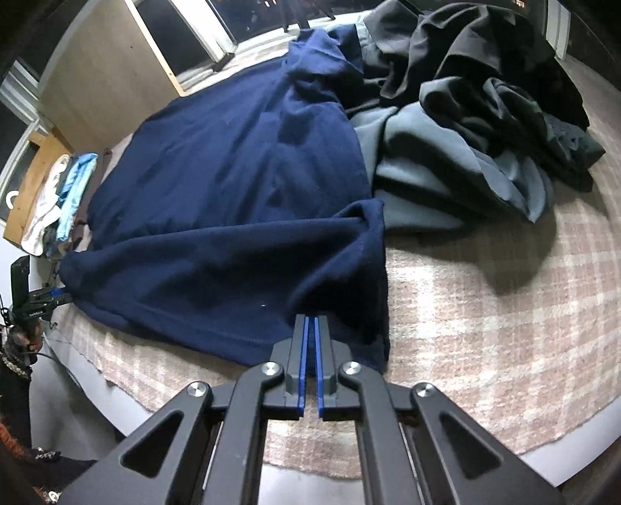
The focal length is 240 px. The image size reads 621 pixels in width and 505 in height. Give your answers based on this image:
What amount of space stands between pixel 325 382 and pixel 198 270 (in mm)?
157

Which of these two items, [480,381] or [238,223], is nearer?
[480,381]

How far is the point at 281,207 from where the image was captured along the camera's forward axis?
19.3 centimetres

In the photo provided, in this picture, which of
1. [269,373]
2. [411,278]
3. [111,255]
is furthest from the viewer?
[111,255]

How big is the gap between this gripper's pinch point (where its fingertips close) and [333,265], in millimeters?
39

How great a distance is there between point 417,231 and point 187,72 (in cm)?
66.3

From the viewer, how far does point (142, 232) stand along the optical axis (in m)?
0.244

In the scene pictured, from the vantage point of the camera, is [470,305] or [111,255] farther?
[111,255]

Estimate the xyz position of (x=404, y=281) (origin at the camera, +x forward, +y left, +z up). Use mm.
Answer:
(160, -66, -16)

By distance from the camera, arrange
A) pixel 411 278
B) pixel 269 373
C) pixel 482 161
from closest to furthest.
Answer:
pixel 269 373 → pixel 482 161 → pixel 411 278

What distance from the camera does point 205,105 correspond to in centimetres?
30.8

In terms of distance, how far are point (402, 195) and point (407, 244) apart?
0.121 feet

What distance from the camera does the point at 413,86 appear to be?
0.152 meters

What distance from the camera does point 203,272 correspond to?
0.614 feet

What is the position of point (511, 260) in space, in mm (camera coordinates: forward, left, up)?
(136, -155, -1)

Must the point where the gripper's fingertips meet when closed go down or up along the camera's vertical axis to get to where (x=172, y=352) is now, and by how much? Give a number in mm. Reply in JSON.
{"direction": "down", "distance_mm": 59}

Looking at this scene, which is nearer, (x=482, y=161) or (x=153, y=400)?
(x=482, y=161)

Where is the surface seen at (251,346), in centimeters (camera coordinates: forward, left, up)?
(16.4, 4.4, -6.5)

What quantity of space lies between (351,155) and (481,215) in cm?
10.7

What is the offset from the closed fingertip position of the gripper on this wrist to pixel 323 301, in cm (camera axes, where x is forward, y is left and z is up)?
(2.3, -0.7, 0.9)

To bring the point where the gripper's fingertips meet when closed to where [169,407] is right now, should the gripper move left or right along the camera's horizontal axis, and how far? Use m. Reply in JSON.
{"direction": "left", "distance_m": 0.044}

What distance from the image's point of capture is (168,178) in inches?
10.53

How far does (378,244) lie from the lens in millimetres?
132

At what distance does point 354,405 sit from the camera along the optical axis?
0.210 feet

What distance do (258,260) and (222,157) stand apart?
0.481ft

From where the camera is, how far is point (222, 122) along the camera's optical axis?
0.883ft

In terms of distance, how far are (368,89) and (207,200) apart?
19.6 centimetres
